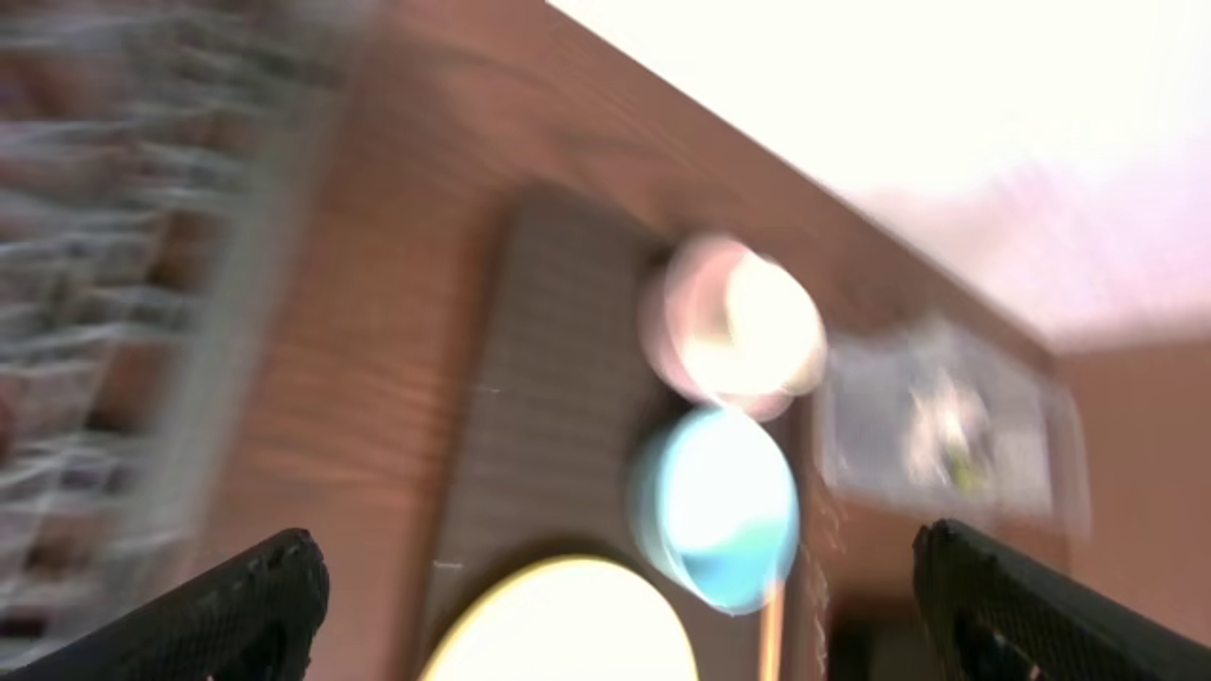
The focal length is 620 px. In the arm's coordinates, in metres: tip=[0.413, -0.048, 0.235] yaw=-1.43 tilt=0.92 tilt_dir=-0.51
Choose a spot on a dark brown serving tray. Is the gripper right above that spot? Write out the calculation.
Dark brown serving tray: at (551, 381)
Where the gripper would land: (276, 505)
Gap right in the picture ≈ 0.142 m
Gap up in the picture ≈ 0.073 m
Picture right, in the arm's axes = (cos(yaw), sin(yaw)) = (cos(-1.43), sin(-1.43)) = (0.140, -0.990)
Picture up, in the arm's axes = (-sin(yaw), cos(yaw)) = (0.990, 0.140)
Move = gap right × picture right + gap up × picture up = 0.142 × (0.140, -0.990) + 0.073 × (0.990, 0.140) = (0.092, -0.130) m
Target = tip + move = (0.413, -0.048) + (0.092, -0.130) = (0.505, -0.178) m
Length of the move = √(0.092² + (-0.130)²) = 0.159 m
Lined up (within 0.02 m)? 0.159 ≥ 0.02, so no
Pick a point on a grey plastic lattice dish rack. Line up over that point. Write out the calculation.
Grey plastic lattice dish rack: at (133, 284)
Where the gripper would land: (276, 505)
Gap right in the picture ≈ -0.066 m
Gap up in the picture ≈ 0.089 m
Picture right, in the arm's axes = (cos(yaw), sin(yaw)) = (cos(-1.43), sin(-1.43)) = (0.140, -0.990)
Picture up, in the arm's axes = (-sin(yaw), cos(yaw)) = (0.990, 0.140)
Move = gap right × picture right + gap up × picture up = -0.066 × (0.140, -0.990) + 0.089 × (0.990, 0.140) = (0.079, 0.078) m
Target = tip + move = (0.413, -0.048) + (0.079, 0.078) = (0.492, 0.030) m
Length of the move = √(0.079² + 0.078²) = 0.111 m
Lined up before the move (within 0.02 m)? 0.111 ≥ 0.02, so no
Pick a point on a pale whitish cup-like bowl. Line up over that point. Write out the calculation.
Pale whitish cup-like bowl: at (738, 328)
Where the gripper would land: (276, 505)
Gap right in the picture ≈ 0.219 m
Gap up in the picture ≈ 0.103 m
Picture right, in the arm's axes = (cos(yaw), sin(yaw)) = (cos(-1.43), sin(-1.43)) = (0.140, -0.990)
Picture up, in the arm's axes = (-sin(yaw), cos(yaw)) = (0.990, 0.140)
Move = gap right × picture right + gap up × picture up = 0.219 × (0.140, -0.990) + 0.103 × (0.990, 0.140) = (0.133, -0.202) m
Target = tip + move = (0.413, -0.048) + (0.133, -0.202) = (0.546, -0.250) m
Length of the move = √(0.133² + (-0.202)²) = 0.242 m
Lined up before the move (within 0.02 m)? 0.242 ≥ 0.02, so no
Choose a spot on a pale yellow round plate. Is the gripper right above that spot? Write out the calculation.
Pale yellow round plate: at (559, 634)
Where the gripper would land: (276, 505)
Gap right in the picture ≈ 0.150 m
Gap up in the picture ≈ -0.072 m
Picture right, in the arm's axes = (cos(yaw), sin(yaw)) = (cos(-1.43), sin(-1.43)) = (0.140, -0.990)
Picture up, in the arm's axes = (-sin(yaw), cos(yaw)) = (0.990, 0.140)
Move = gap right × picture right + gap up × picture up = 0.150 × (0.140, -0.990) + (-0.072) × (0.990, 0.140) = (-0.050, -0.159) m
Target = tip + move = (0.413, -0.048) + (-0.050, -0.159) = (0.363, -0.207) m
Length of the move = √((-0.050)² + (-0.159)²) = 0.167 m
Lined up (within 0.02 m)? 0.167 ≥ 0.02, so no
